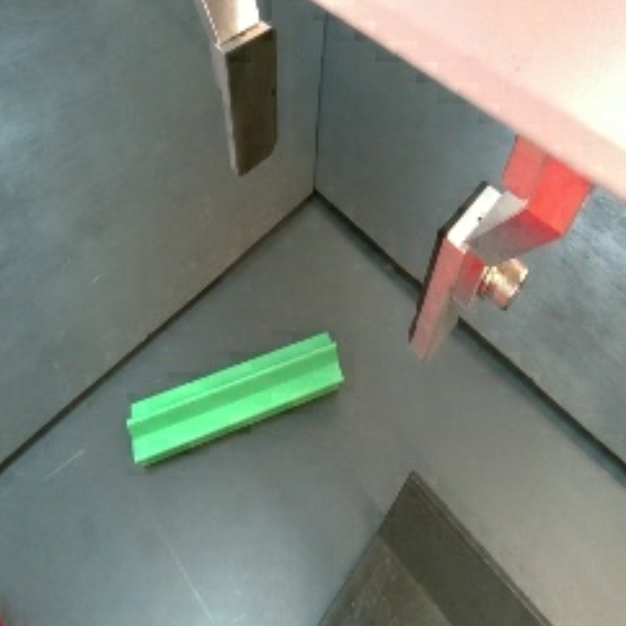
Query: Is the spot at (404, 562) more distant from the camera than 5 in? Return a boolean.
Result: True
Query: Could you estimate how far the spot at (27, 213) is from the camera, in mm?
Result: Around 280 mm.
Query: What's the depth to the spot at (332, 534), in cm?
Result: Around 26.9 cm.
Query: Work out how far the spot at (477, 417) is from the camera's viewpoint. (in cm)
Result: Around 30.9 cm.
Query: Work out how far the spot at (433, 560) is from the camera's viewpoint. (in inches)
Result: Around 9.6 in.
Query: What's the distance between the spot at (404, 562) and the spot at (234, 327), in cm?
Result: Around 18.8 cm.
